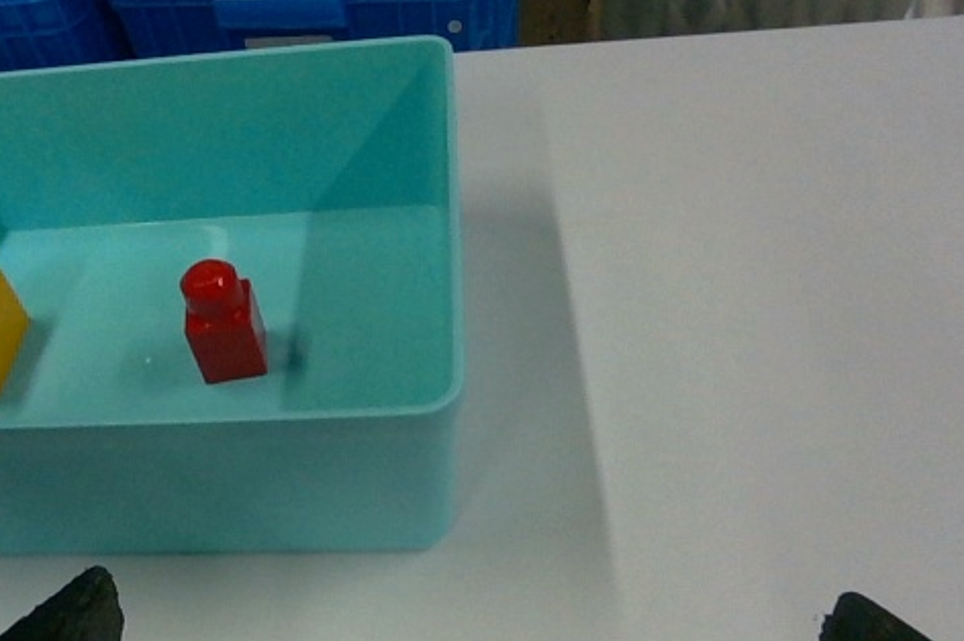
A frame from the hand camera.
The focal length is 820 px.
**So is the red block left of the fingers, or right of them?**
Left.

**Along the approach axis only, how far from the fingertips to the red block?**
0.244m.

